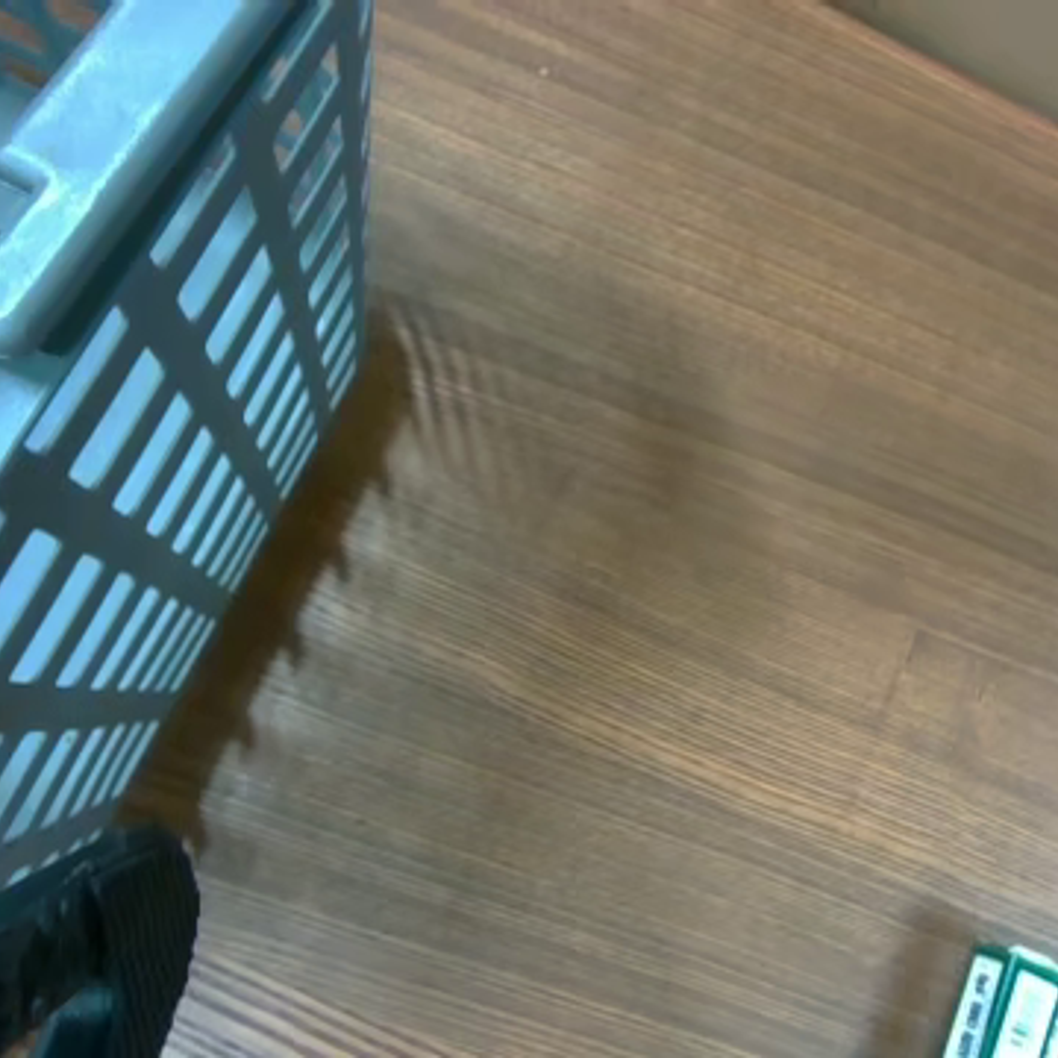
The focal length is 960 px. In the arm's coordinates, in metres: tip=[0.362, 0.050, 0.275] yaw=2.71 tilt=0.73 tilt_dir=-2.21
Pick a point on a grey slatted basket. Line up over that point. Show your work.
Grey slatted basket: at (1, 530)
Going straight down, the gripper lands at: (532, 800)
Error right in the image: about -0.089 m
Error up in the image: about 0.042 m
Image right, in the arm's axes = (cos(yaw), sin(yaw)) = (cos(2.71), sin(2.71)) = (-0.908, 0.418)
Image up, in the arm's axes = (-sin(yaw), cos(yaw)) = (-0.418, -0.908)
Move = error right * image right + error up * image up = -0.089 * (-0.908, 0.418) + 0.042 * (-0.418, -0.908) = (0.063, -0.075) m
Target = tip + move = (0.362, 0.050) + (0.063, -0.075) = (0.425, -0.025) m
Length of the move = sqrt(0.063^2 + (-0.075)^2) = 0.098 m
Already lined up (within 0.02 m)? 0.098 >= 0.02, so no
